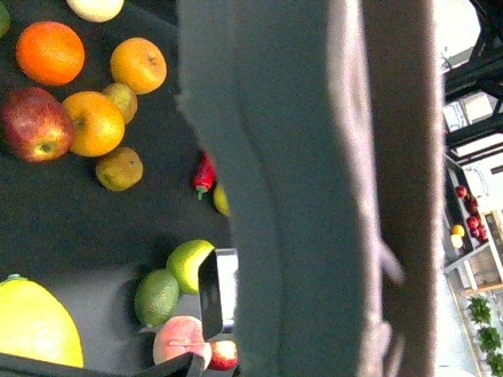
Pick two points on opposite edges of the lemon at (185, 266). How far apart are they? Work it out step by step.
True span ≈ 6.5 cm
Opposite edges: (179, 284), (194, 240)
Span in pixels = √((194 - 179)² + (284 - 240)²) = 46 px
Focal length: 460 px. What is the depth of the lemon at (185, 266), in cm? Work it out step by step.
Distance = focal length × true span / span in pixels = 460 × 6.5 / 46 = 65.0 cm
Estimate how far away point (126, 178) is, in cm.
60.9
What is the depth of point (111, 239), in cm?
59.7
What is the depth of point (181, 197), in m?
0.735
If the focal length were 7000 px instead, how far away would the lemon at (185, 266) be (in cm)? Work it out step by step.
Distance = focal length × true span / span in pixels = 7000 × 6.5 / 46 = 989.1 cm
